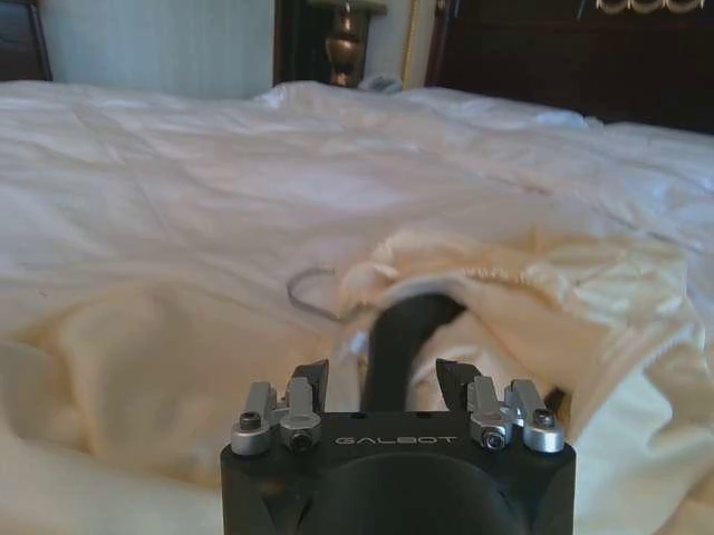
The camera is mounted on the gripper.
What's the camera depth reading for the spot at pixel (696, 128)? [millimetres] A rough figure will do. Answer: The depth is 1450 millimeters.
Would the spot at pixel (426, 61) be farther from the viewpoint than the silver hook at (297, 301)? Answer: yes
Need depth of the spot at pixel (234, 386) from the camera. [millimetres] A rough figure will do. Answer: The depth is 234 millimeters.
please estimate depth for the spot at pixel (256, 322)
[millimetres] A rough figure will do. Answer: Estimated at 291 millimeters.
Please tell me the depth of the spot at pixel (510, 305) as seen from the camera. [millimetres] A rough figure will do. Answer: 316 millimeters from the camera.
